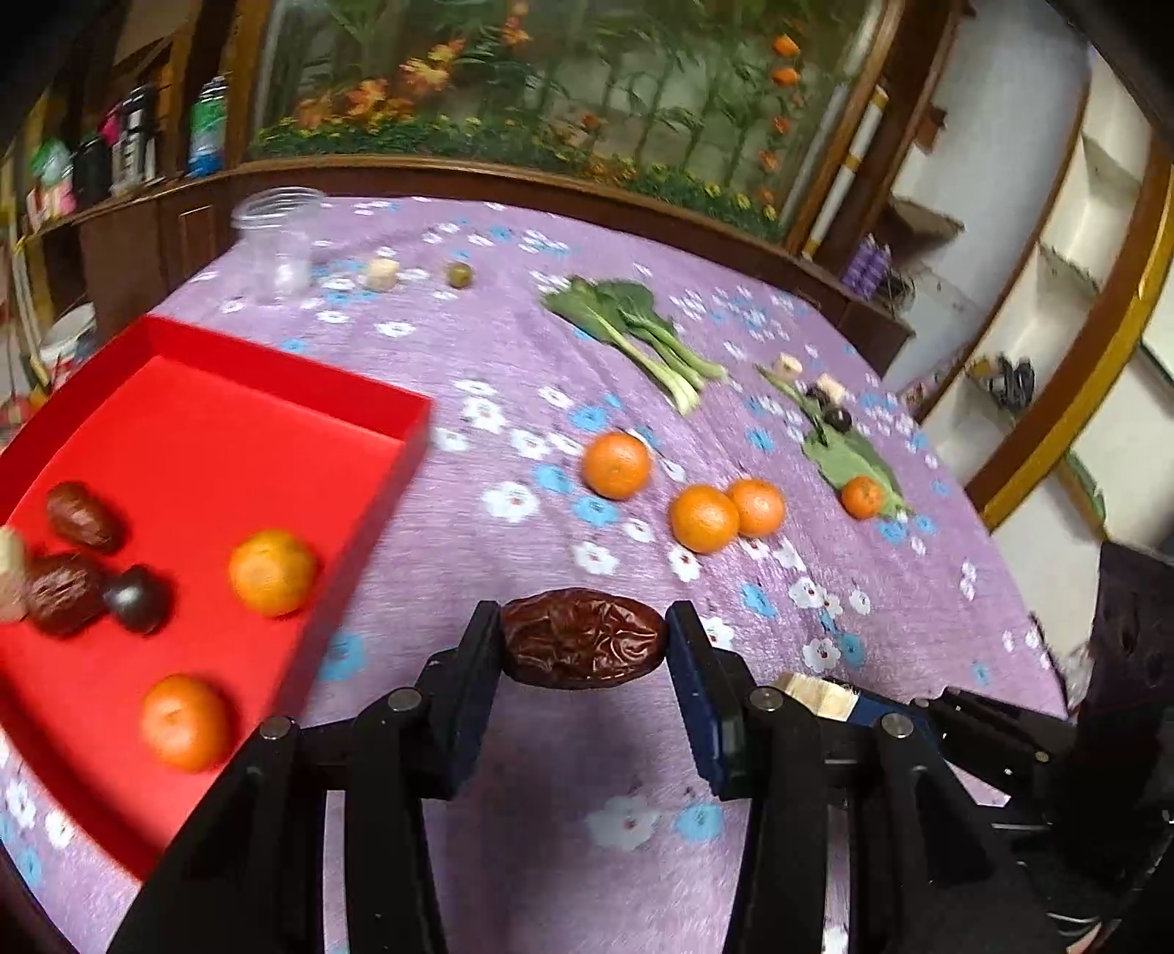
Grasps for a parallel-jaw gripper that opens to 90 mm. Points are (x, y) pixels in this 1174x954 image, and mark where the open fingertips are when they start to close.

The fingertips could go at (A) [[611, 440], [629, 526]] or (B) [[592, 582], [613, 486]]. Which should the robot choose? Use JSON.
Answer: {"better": "A", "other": "finger_hits_object"}

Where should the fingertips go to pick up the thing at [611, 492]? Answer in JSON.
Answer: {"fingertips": [[569, 467], [651, 484]]}

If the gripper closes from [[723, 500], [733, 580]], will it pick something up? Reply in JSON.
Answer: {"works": false, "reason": "slips"}

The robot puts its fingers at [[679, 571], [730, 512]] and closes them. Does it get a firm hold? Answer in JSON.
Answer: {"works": false, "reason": "blocked"}

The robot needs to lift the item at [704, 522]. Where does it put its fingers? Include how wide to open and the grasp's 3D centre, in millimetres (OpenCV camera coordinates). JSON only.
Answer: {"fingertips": [[660, 498], [732, 564]], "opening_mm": 52, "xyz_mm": [57, 19, 230]}

